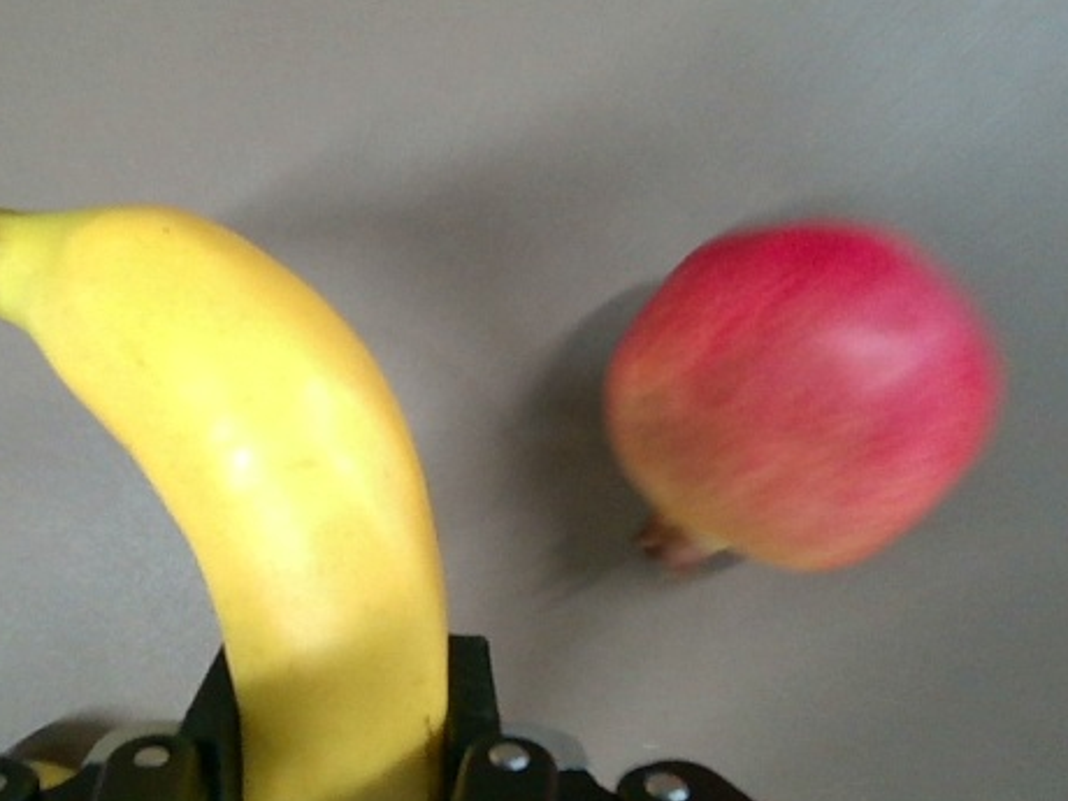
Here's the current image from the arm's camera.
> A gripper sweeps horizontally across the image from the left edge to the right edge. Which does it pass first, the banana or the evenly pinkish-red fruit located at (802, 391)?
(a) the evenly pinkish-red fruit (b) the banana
b
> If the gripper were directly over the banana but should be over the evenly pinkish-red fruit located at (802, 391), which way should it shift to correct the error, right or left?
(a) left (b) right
b
